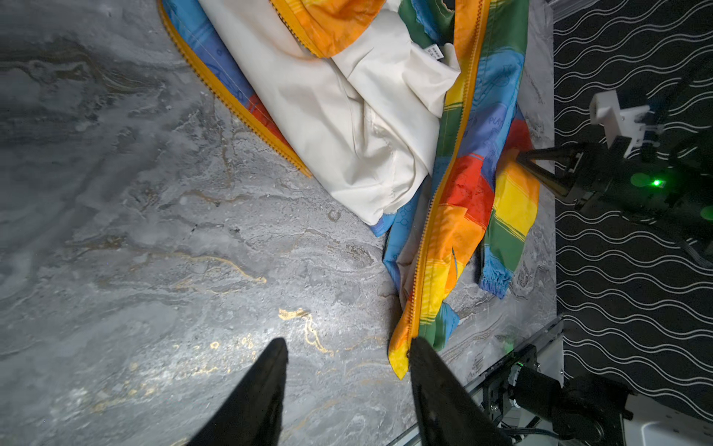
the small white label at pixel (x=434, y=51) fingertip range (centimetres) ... 28
